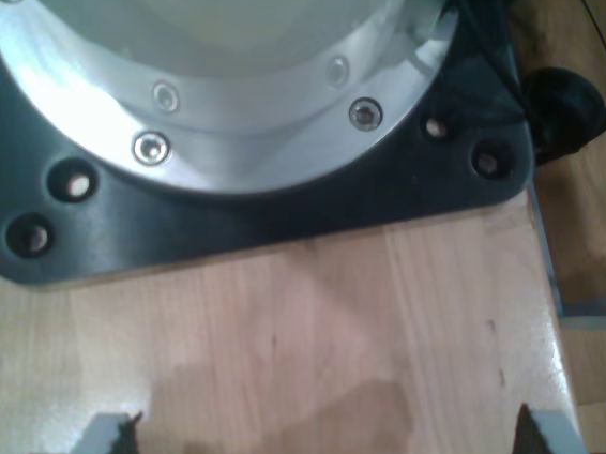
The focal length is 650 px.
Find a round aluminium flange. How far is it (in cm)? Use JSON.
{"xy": [248, 102], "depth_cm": 11.5}
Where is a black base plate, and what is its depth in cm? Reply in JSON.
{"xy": [134, 224], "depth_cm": 17.2}
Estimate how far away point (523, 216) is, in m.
0.18
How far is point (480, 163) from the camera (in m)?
0.18
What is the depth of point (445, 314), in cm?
18.1
